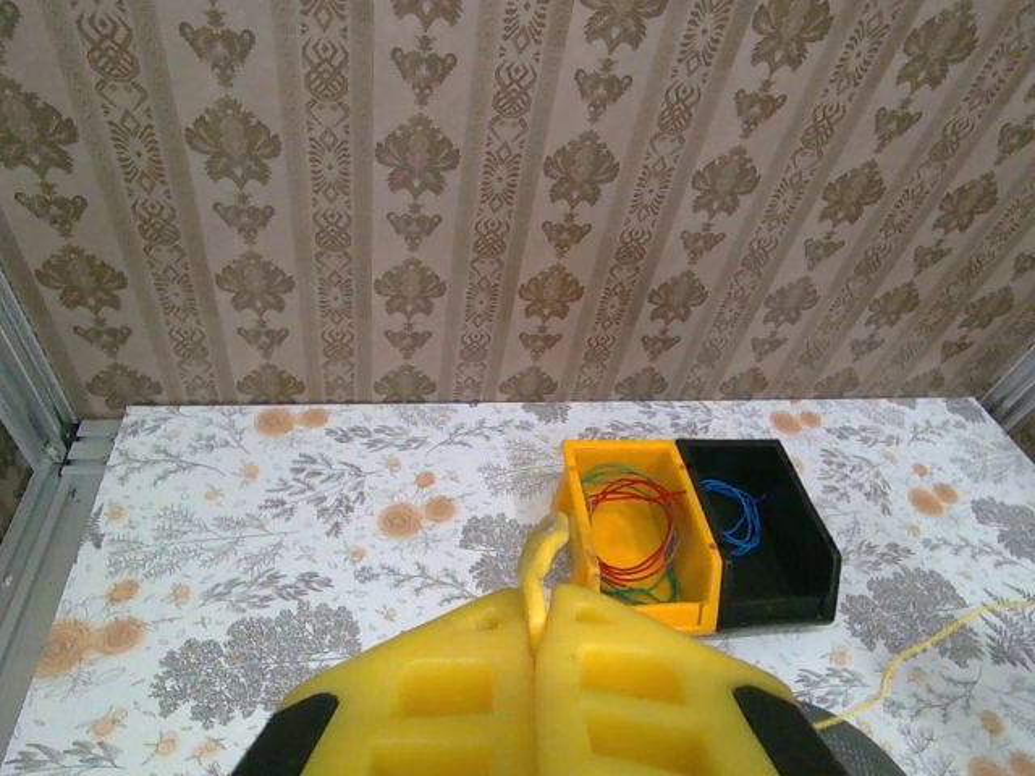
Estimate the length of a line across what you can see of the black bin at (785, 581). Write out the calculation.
Physical span ≈ 18.0 cm
Edges: (745, 440), (785, 623)
Apparent span = √((785 − 745)² + (623 − 440)²) = 187 px
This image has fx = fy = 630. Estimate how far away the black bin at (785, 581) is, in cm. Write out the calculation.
Depth = focal length × physical span ÷ apparent span = 630 × 18.0 ÷ 187 = 60.6 cm
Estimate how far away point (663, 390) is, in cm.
78.2
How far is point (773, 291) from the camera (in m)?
0.695
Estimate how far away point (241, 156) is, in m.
0.492
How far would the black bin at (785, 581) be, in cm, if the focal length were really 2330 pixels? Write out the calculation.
Depth = focal length × physical span ÷ apparent span = 2330 × 18.0 ÷ 187 = 224.3 cm
